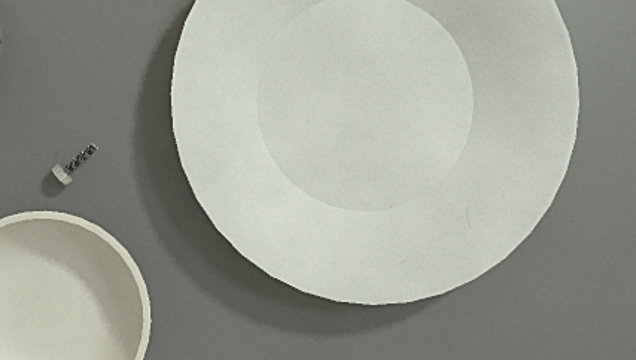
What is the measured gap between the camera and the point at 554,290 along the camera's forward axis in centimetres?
32.1

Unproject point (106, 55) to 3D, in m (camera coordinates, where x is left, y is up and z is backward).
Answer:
(0.092, 0.054, -0.275)

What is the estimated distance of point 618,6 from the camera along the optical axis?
1.058 ft

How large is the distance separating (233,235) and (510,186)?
121mm

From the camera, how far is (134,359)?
0.26 meters

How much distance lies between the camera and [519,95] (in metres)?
0.30

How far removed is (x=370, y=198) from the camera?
29.8cm

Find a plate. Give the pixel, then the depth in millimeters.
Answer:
(374,98), 297 millimeters

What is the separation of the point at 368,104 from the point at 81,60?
128 mm

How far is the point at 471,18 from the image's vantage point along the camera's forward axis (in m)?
0.30

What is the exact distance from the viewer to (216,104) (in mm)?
273

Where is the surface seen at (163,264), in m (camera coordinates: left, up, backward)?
(0.069, -0.037, -0.284)

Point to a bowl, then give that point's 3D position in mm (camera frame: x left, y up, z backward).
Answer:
(40,319), at (119, -60, -270)

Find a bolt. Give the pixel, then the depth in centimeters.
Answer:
(73,164), 26.8 centimeters

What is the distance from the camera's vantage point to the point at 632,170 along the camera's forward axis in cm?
32.7
